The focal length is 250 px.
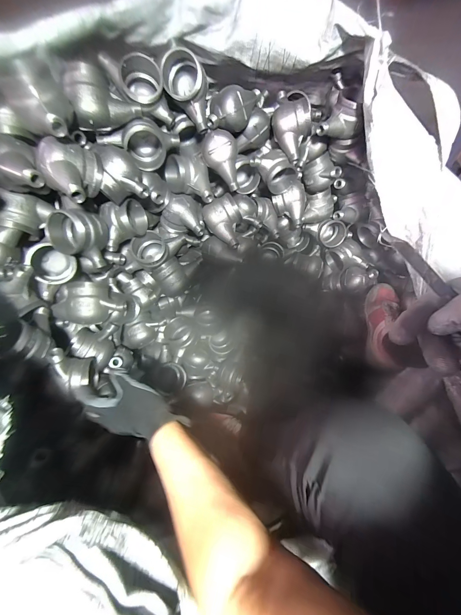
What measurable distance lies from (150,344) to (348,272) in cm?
61.1

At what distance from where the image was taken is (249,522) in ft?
0.784

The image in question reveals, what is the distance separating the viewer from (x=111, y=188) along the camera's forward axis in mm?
464

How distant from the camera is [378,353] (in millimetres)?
594

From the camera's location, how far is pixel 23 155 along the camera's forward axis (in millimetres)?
412

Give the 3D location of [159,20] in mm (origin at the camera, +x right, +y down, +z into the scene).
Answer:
(-145, -583, 515)

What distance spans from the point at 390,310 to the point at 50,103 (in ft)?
2.589

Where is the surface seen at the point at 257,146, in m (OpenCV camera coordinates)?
(0.068, -0.409, 0.646)

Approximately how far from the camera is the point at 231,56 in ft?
1.797

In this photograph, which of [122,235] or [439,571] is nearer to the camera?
[439,571]

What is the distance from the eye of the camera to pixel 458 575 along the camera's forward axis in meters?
0.186

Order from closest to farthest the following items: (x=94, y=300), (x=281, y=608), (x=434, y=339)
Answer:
1. (x=281, y=608)
2. (x=434, y=339)
3. (x=94, y=300)

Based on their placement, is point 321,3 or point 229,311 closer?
point 321,3

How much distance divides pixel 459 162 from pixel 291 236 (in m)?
0.559

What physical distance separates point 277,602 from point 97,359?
1.545 feet

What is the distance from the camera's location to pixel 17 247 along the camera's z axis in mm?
475

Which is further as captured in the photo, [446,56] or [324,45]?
[446,56]

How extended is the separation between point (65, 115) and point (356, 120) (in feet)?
1.869

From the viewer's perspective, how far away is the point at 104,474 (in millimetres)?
469

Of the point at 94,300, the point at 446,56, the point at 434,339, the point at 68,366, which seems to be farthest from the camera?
the point at 446,56

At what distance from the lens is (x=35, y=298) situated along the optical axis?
47.2cm

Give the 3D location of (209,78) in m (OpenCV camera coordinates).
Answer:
(-0.054, -0.595, 0.660)

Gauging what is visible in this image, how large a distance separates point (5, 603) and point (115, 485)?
7.69 inches
